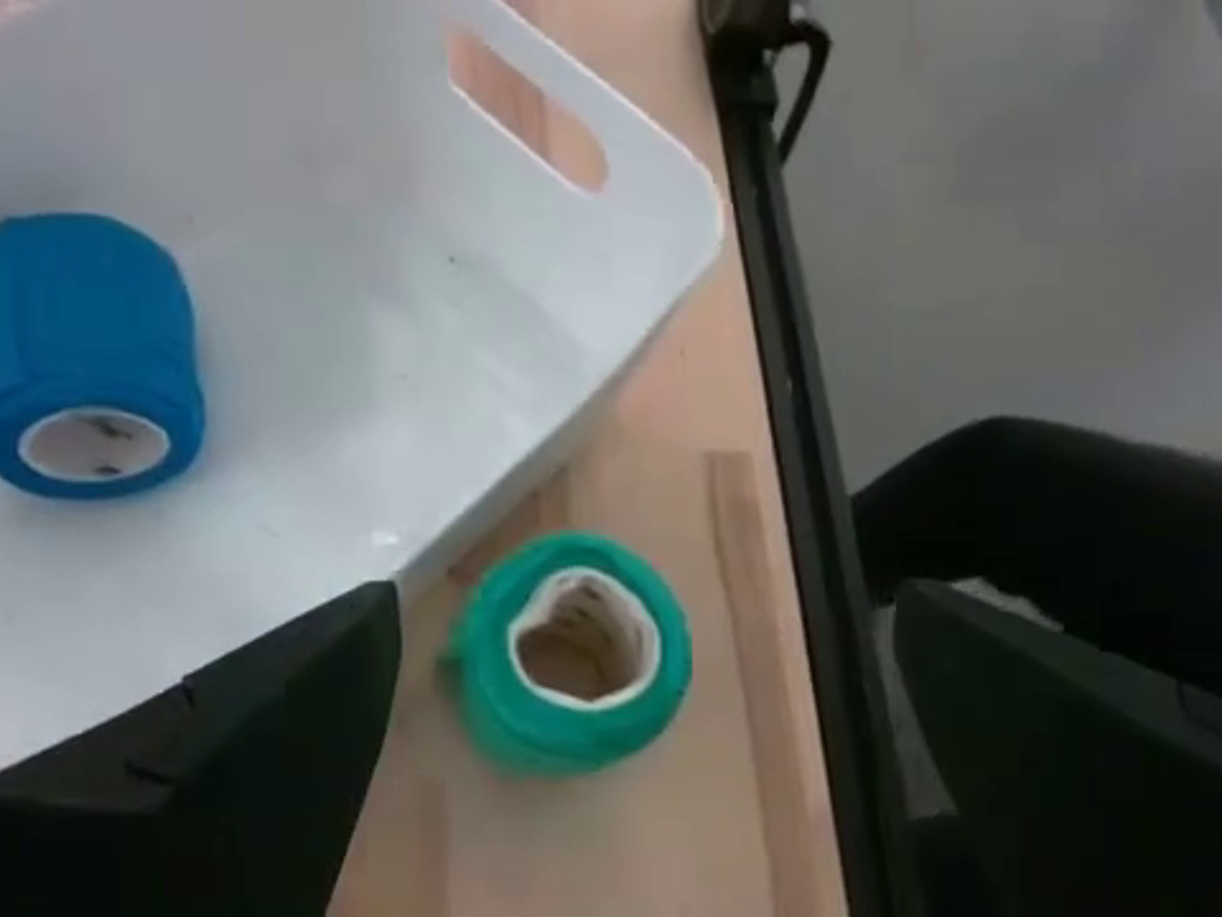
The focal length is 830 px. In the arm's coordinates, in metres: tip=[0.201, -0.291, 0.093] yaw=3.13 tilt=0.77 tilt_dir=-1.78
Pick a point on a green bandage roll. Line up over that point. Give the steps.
Green bandage roll: pixel (571, 648)
Going straight down, the gripper lands at: (560, 687)
Error right in the picture ≈ 0.009 m
Error up in the picture ≈ 0.016 m
Picture right, in the arm's axes = (cos(yaw), sin(yaw)) = (cos(3.13), sin(3.13)) = (-1.000, 0.012)
Picture up, in the arm's axes = (-sin(yaw), cos(yaw)) = (-0.012, -1.000)
Move = error right * picture right + error up * picture up = 0.009 * (-1.000, 0.012) + 0.016 * (-0.012, -1.000) = (-0.009, -0.016) m
New position = tip + move = (0.201, -0.291) + (-0.009, -0.016) = (0.192, -0.307) m
Distance to move = sqrt((-0.009)^2 + (-0.016)^2) = 0.018 m
Lined up to begin with (within 0.02 m)? 0.018 < 0.02, so yes
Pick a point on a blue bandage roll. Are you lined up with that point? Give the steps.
Blue bandage roll: pixel (77, 357)
Going straight down, the gripper lands at: (560, 687)
Error right in the picture ≈ -0.108 m
Error up in the picture ≈ 0.066 m
Picture right, in the arm's axes = (cos(yaw), sin(yaw)) = (cos(3.13), sin(3.13)) = (-1.000, 0.012)
Picture up, in the arm's axes = (-sin(yaw), cos(yaw)) = (-0.012, -1.000)
Move = error right * picture right + error up * picture up = -0.108 * (-1.000, 0.012) + 0.066 * (-0.012, -1.000) = (0.107, -0.067) m
New position = tip + move = (0.201, -0.291) + (0.107, -0.067) = (0.308, -0.358) m
Distance to move = sqrt(0.107^2 + (-0.067)^2) = 0.126 m
Lined up (within 0.02 m)? 0.126 >= 0.02, so no
